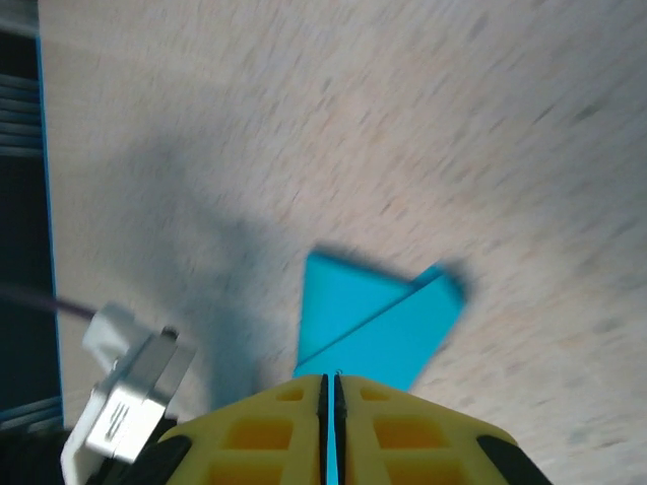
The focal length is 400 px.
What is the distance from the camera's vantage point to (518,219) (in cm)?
12.7

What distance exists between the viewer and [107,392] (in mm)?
164

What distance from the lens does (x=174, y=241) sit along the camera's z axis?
307 millimetres

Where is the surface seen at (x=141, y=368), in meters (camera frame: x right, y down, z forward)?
(-0.079, 0.055, 0.171)

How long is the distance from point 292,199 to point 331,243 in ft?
0.116

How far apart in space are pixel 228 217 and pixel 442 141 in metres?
0.149

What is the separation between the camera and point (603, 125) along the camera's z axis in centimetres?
10.9

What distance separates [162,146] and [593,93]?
0.289m

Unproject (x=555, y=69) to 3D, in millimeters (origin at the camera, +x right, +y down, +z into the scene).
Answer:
(69, -51, 117)

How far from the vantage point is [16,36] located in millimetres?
627

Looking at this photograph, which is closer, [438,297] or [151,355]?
[438,297]

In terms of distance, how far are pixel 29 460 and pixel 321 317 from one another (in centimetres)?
16.6

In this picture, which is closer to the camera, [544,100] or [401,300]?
[544,100]

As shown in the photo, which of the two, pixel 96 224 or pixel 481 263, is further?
pixel 96 224

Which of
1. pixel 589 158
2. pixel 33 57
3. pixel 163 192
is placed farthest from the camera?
pixel 33 57

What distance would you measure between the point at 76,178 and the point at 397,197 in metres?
0.489

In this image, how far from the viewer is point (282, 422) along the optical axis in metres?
0.070

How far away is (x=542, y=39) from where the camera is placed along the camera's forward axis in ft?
0.390

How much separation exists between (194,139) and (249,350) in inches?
5.82

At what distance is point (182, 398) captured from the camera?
0.316 m

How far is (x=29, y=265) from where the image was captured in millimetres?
661

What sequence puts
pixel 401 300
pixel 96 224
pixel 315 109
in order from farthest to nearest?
pixel 96 224, pixel 315 109, pixel 401 300

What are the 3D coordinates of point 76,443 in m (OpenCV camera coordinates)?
(-0.108, 0.088, 0.172)
